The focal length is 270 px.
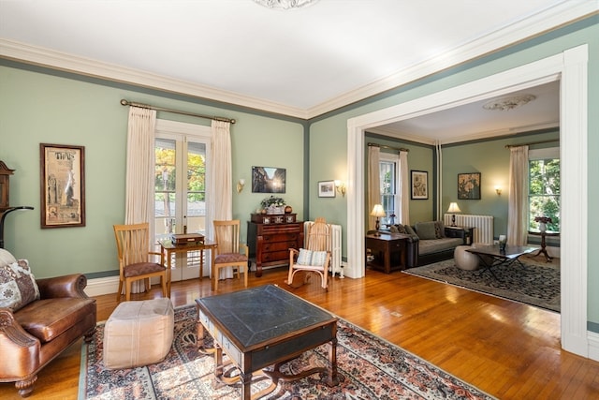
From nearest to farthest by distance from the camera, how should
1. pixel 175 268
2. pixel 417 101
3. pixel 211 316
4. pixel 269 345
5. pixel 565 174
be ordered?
pixel 269 345, pixel 211 316, pixel 565 174, pixel 417 101, pixel 175 268

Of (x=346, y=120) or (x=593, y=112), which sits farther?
(x=346, y=120)

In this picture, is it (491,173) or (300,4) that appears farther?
(491,173)

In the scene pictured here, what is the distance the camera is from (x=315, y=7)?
272 cm

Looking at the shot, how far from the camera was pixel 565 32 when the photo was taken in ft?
8.64

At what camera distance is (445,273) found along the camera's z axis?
5156 millimetres

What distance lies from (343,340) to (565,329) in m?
2.09

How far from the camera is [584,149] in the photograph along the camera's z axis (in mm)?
2480

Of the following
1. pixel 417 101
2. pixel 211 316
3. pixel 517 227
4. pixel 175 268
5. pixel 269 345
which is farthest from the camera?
pixel 517 227

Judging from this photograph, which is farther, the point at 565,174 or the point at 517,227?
the point at 517,227

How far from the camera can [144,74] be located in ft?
13.6

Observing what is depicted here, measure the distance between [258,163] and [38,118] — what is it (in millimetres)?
3231

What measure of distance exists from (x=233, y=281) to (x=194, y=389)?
2682 mm

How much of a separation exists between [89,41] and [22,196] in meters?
2.14

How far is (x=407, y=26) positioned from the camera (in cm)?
300

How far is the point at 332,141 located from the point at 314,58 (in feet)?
6.35

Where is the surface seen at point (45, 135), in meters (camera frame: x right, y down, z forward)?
(-3.38, -0.86, 3.61)

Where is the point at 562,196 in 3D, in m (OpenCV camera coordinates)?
(2.54, -0.04, 2.63)

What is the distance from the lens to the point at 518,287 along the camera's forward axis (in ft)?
14.2

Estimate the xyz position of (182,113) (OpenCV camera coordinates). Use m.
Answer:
(-1.96, -1.45, 4.57)

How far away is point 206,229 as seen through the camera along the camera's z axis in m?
4.87

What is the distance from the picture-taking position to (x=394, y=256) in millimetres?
5555

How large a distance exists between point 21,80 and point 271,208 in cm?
391
